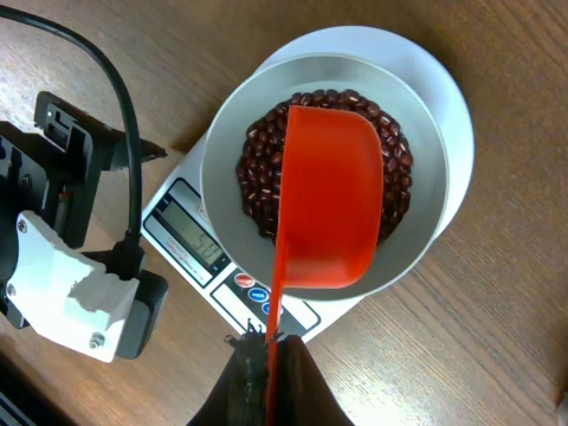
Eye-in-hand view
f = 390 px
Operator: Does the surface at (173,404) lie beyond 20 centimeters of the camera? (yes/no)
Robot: yes
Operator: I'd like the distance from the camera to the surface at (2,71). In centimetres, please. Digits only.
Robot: 30
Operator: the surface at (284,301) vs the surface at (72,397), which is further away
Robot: surface at (72,397)
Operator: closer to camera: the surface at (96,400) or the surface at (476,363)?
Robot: surface at (476,363)
